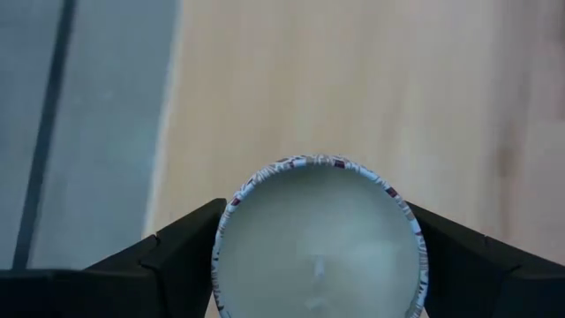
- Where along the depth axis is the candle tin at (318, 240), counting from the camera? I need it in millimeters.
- 94 mm from the camera.
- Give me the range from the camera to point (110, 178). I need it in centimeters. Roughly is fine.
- 127 cm or so.
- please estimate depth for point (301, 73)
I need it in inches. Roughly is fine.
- It's 13 in away.
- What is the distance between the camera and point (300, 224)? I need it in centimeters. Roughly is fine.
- Estimated at 9 cm.
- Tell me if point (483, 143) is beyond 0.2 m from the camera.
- yep
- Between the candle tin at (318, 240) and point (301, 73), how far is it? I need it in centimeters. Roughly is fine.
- Estimated: 26 cm.
